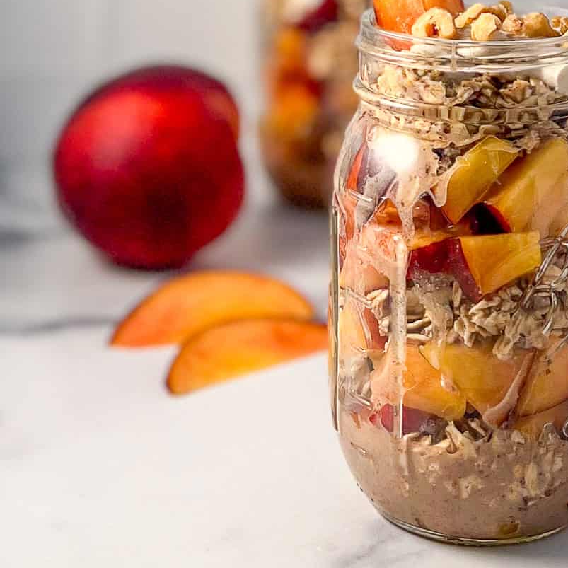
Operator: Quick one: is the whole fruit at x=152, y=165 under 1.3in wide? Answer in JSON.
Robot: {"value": false}
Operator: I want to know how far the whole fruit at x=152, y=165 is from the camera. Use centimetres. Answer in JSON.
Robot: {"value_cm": 67.5}
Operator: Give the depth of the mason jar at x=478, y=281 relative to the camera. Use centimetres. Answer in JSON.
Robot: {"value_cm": 48.5}
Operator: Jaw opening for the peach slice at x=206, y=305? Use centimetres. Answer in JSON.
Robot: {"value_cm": 1.9}
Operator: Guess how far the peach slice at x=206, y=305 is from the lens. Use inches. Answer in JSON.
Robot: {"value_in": 25.2}
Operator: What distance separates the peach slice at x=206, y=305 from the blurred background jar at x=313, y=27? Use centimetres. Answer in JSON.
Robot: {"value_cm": 13.2}
